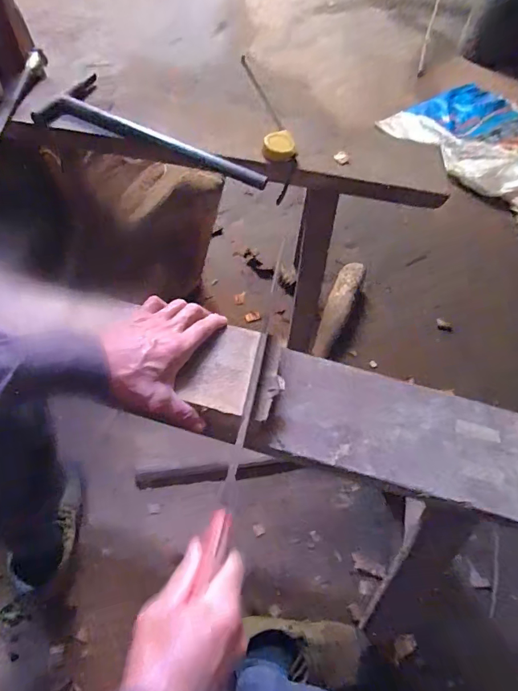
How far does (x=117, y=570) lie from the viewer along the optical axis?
77.7 centimetres

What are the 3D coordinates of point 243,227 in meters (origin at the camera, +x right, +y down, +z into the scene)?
(-0.059, -0.363, 1.346)

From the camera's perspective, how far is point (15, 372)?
0.35m

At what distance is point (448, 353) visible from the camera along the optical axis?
1310 mm

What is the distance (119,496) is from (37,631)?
0.860 feet

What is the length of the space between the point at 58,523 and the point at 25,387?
459mm

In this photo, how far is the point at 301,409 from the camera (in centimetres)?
50.0

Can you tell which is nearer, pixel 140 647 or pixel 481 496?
pixel 140 647

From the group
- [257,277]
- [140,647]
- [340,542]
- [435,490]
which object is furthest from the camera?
[257,277]

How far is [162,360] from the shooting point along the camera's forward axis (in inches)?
16.53

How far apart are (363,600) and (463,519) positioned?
0.31m

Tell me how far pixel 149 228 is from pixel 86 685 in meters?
0.87

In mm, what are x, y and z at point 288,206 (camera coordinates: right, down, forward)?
(77, -424, 1358)

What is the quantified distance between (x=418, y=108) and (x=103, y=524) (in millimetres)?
1856

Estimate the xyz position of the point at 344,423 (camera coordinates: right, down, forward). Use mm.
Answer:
(91, 89, 501)

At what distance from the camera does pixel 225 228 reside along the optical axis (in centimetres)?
134.6

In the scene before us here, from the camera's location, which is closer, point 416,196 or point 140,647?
point 140,647

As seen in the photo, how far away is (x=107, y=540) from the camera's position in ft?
2.61

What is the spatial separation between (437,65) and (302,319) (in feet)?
4.87

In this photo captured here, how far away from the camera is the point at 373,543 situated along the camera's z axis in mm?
888

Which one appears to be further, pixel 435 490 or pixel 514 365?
pixel 514 365

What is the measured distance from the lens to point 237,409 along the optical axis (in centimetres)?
44.7

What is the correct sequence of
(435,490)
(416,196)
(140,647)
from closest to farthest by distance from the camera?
(140,647) < (435,490) < (416,196)
